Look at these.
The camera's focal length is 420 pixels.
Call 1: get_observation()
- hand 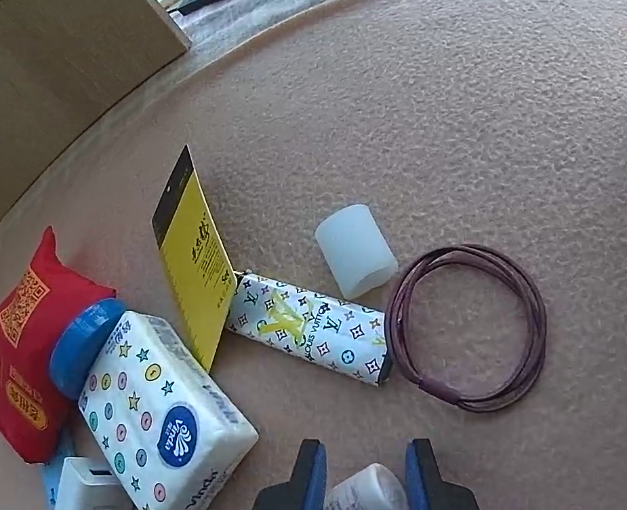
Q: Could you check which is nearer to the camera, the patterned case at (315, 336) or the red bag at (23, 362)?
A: The patterned case.
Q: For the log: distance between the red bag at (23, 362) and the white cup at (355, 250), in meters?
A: 0.172 m.
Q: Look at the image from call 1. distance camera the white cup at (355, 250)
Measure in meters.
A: 0.140 m.
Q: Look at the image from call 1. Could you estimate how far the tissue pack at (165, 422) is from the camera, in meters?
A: 0.129 m.
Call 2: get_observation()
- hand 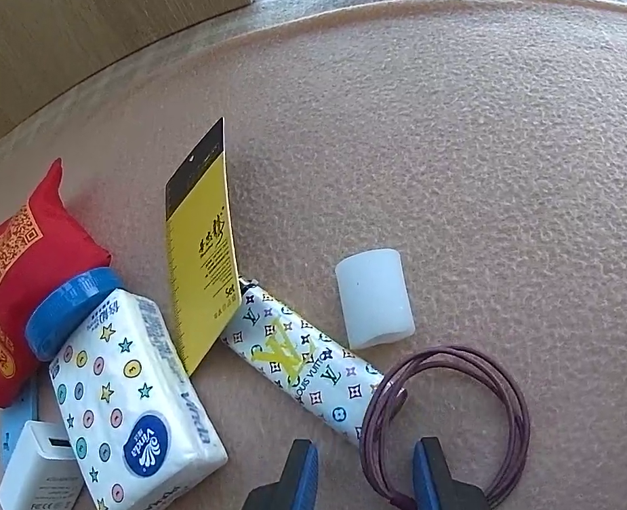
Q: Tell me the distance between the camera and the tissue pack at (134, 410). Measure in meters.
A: 0.122 m.
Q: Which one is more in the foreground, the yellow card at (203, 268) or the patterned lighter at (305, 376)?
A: The patterned lighter.
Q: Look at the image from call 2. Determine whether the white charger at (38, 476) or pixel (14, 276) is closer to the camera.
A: The white charger at (38, 476).
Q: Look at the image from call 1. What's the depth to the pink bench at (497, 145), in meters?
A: 0.144 m.
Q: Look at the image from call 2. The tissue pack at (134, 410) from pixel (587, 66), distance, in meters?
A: 0.232 m.
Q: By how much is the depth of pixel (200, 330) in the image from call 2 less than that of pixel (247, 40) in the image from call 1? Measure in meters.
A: 0.098 m.
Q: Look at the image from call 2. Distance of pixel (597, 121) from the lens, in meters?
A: 0.138 m.
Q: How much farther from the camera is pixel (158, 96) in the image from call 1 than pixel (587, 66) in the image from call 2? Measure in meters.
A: 0.128 m.
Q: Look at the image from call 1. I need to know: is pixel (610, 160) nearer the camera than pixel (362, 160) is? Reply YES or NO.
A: YES.
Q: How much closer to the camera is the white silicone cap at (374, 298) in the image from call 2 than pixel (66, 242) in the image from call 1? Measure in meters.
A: 0.137 m.
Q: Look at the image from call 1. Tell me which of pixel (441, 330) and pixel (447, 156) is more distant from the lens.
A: Pixel (447, 156).
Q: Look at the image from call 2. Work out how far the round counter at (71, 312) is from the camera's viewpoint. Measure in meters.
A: 0.142 m.
